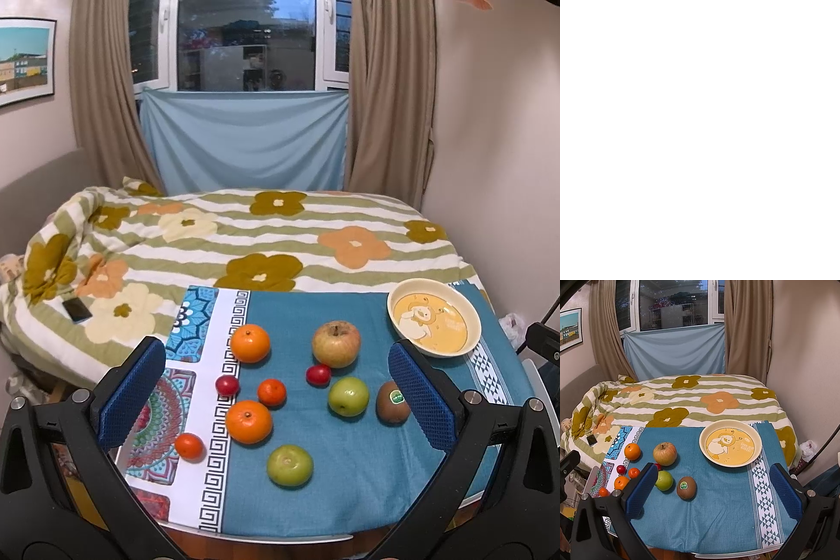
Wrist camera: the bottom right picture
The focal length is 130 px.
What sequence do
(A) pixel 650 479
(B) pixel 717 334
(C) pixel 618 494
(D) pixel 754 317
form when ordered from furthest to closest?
(B) pixel 717 334 → (D) pixel 754 317 → (A) pixel 650 479 → (C) pixel 618 494

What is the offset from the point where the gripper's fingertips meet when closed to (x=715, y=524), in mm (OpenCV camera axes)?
(19, 204, 117)

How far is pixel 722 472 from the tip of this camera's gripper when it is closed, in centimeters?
26.0

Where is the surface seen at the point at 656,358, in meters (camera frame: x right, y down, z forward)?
(-0.578, -0.800, 1.520)

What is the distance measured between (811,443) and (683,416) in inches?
36.16

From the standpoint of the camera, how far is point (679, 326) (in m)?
1.296

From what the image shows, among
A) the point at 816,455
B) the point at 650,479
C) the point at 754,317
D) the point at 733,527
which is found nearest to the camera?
the point at 650,479

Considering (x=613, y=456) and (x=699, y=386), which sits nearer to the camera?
(x=613, y=456)

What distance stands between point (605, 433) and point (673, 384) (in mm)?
779

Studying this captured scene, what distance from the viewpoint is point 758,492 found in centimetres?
29.3

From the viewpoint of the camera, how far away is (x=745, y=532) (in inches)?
8.40

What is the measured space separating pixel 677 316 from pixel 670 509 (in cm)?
176.0

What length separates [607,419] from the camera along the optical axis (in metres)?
0.952

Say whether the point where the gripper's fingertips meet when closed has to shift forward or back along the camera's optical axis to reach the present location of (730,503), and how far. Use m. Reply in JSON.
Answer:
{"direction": "forward", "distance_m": 0.155}

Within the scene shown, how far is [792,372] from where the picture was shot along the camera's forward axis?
886mm

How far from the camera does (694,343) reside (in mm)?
1414

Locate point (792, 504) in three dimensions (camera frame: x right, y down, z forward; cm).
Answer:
(5.9, 5.5, 5.7)

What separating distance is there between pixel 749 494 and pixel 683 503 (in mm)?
177

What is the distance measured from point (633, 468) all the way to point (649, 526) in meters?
0.177

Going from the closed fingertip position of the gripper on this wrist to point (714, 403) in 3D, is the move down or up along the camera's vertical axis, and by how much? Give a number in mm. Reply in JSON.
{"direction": "up", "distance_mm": 165}

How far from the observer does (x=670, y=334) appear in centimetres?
133.7

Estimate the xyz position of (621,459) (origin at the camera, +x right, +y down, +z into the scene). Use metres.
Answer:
(-0.290, 0.140, 0.407)

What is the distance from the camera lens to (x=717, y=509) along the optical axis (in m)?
0.272

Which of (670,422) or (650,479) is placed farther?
(670,422)

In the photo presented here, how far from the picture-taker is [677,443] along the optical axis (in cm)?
45.9

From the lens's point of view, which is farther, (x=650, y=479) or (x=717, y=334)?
(x=717, y=334)

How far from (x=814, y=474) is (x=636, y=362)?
7.338 ft
